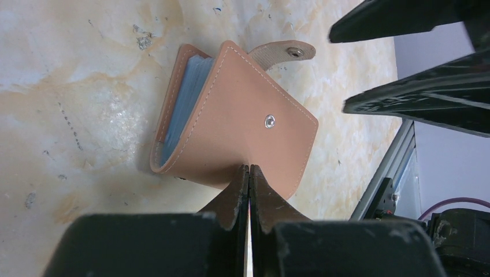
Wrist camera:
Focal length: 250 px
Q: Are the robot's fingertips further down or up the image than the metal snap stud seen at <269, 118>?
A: down
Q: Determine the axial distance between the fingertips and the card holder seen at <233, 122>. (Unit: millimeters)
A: 14 millimeters
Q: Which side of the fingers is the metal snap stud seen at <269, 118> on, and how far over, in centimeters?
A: right by 1.3 centimeters
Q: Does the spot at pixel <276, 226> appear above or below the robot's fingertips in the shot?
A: below
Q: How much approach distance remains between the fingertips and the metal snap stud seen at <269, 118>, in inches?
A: 1.1 inches
